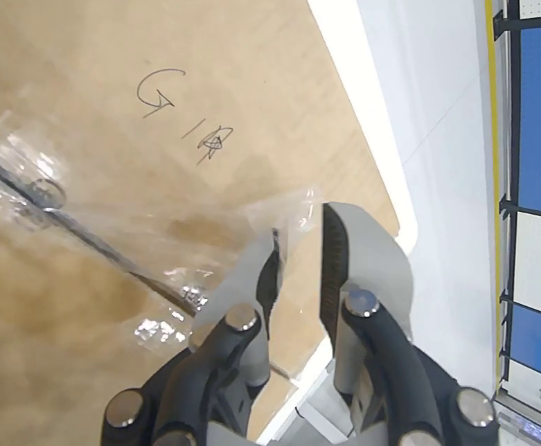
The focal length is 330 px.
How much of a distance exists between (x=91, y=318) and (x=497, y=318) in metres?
4.195

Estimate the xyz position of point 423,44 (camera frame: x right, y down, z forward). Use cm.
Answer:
(69.7, -81.3, 144.1)

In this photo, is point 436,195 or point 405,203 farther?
point 436,195

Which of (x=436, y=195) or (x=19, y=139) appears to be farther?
(x=436, y=195)

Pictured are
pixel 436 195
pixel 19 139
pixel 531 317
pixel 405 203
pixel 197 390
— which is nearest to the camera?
pixel 197 390

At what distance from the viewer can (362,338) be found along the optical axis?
0.252 ft

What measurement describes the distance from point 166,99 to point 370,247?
0.083 m

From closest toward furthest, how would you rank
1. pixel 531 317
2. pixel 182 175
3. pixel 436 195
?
1. pixel 182 175
2. pixel 436 195
3. pixel 531 317

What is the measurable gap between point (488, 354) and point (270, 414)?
4.287 meters

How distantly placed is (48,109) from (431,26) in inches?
70.52

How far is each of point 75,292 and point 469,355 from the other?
3803mm

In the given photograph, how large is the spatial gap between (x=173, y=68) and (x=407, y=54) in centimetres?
157.9

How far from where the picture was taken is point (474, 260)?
249.7 centimetres

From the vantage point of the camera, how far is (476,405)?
2.50 inches

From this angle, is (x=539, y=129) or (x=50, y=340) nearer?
(x=50, y=340)

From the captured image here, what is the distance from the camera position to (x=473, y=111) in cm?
188.7

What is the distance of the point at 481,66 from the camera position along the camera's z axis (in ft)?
5.922

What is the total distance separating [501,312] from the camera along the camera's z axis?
3.360 metres

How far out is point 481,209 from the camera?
7.654 feet

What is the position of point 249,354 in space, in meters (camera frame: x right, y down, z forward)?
(-0.005, 0.033, 0.083)

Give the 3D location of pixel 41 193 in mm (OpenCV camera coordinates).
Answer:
(-66, -8, 104)

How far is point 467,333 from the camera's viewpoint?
287.4 centimetres

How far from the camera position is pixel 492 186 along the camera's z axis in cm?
234.6
